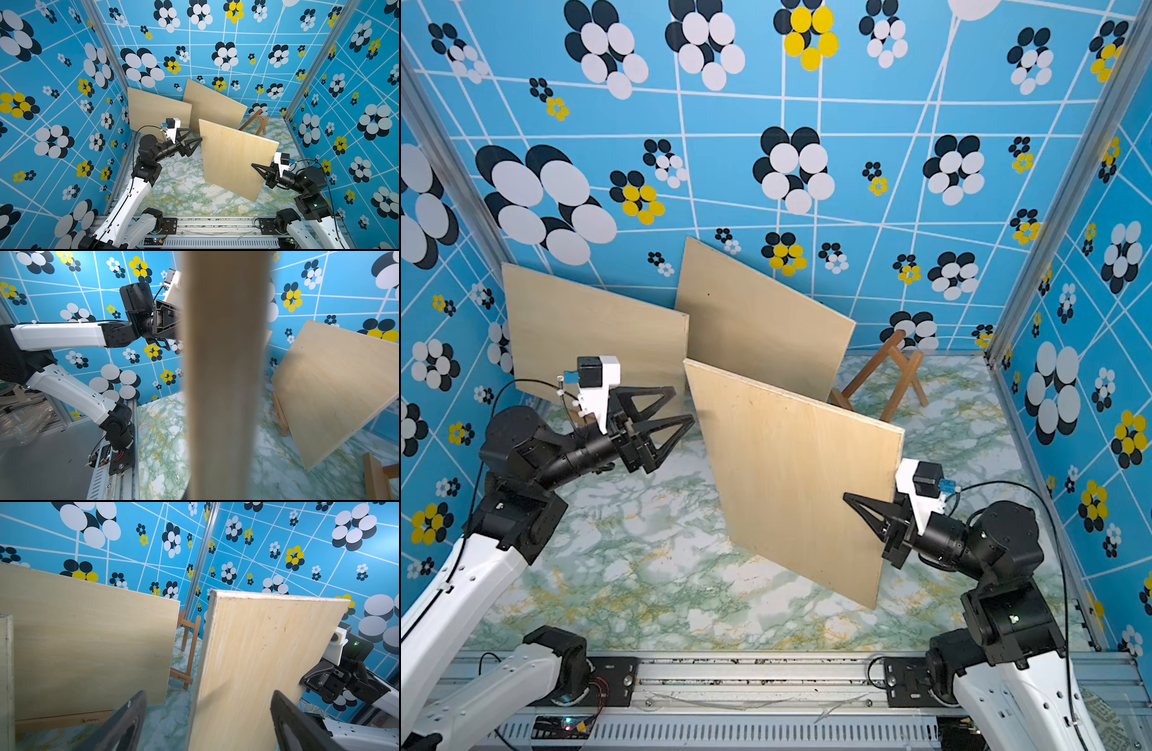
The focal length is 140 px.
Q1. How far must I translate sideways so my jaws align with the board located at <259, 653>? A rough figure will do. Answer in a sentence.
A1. I'd say 2 inches to the right.

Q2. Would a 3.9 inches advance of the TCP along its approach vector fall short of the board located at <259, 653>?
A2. no

